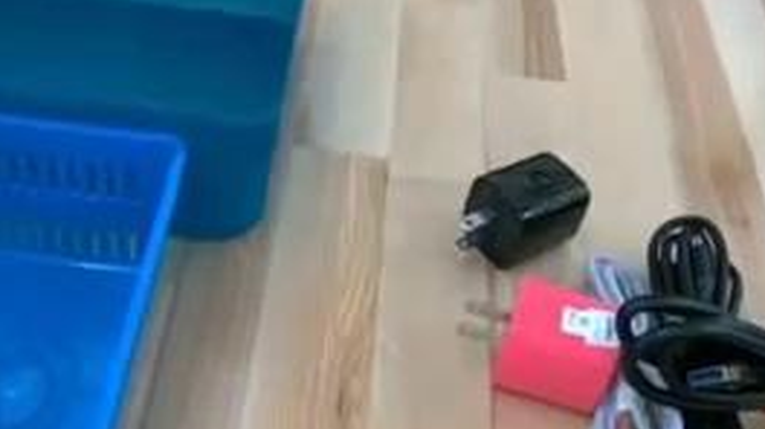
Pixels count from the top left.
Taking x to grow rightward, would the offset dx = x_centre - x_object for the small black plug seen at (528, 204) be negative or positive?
negative
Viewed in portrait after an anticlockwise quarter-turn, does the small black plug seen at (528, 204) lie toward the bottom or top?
top
